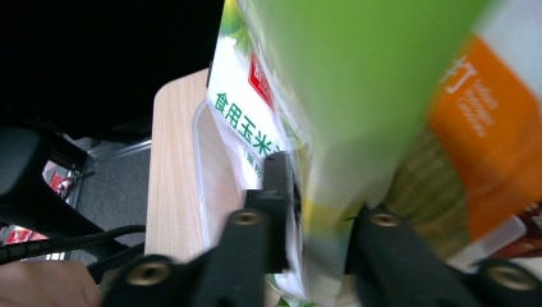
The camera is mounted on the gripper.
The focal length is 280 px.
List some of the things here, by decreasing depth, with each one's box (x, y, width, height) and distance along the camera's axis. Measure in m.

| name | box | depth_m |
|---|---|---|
| black chair | [0, 128, 128, 132] | 0.331 |
| clear plastic container | [193, 101, 50, 148] | 0.168 |

